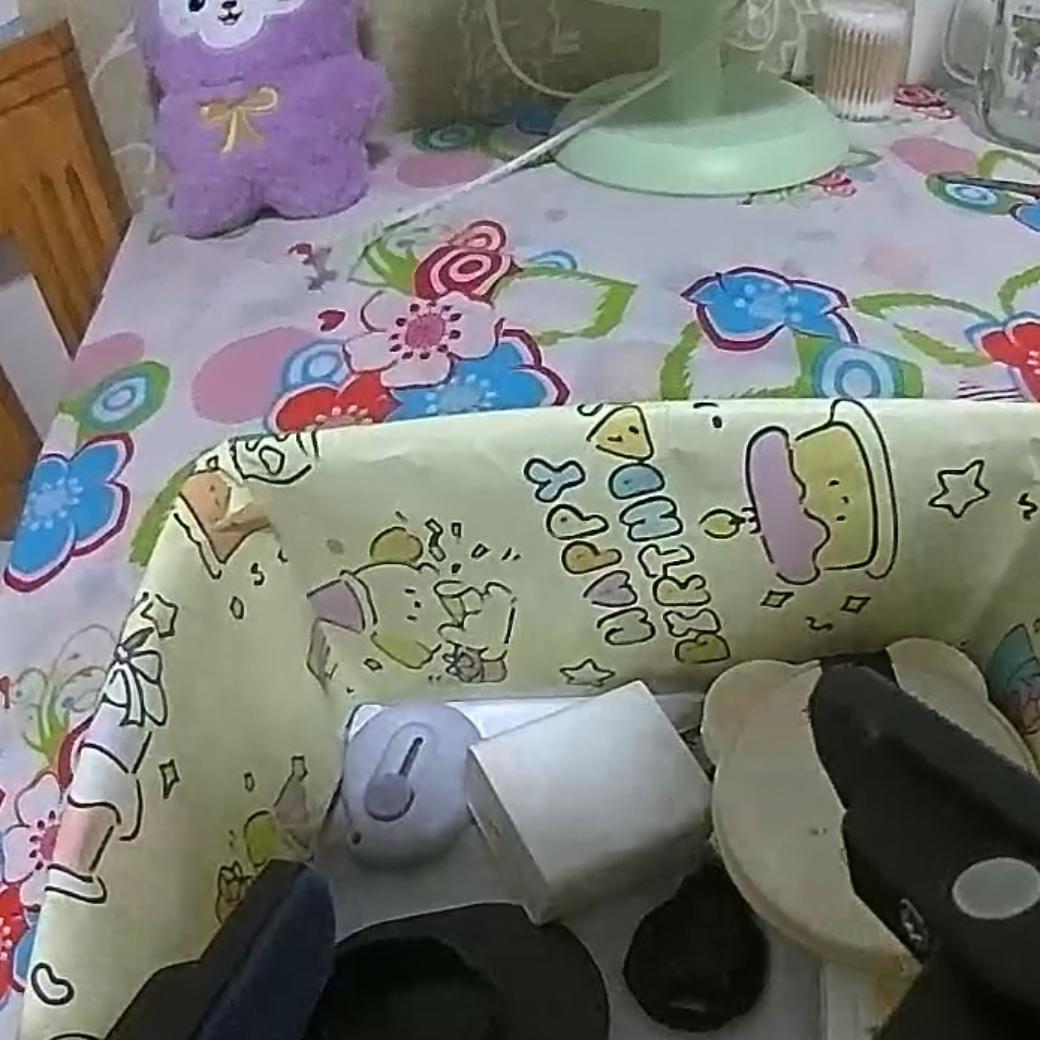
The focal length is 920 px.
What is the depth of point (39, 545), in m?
0.300
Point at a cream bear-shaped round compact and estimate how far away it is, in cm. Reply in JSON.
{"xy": [777, 805], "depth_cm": 18.5}
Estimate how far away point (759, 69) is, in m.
0.552
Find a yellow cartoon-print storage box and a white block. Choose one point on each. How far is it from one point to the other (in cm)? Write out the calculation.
Yellow cartoon-print storage box: pixel (594, 548), depth ≈ 19.3 cm
White block: pixel (585, 805), depth ≈ 19.3 cm
Difference across the image ≈ 5.5 cm
Depth difference = 19.3 - 19.3 = 0.0 cm
Total distance = √(difference across the image² + depth difference²) = √(5.5² + 0.0²) = 5.5 cm
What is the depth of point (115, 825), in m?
0.128
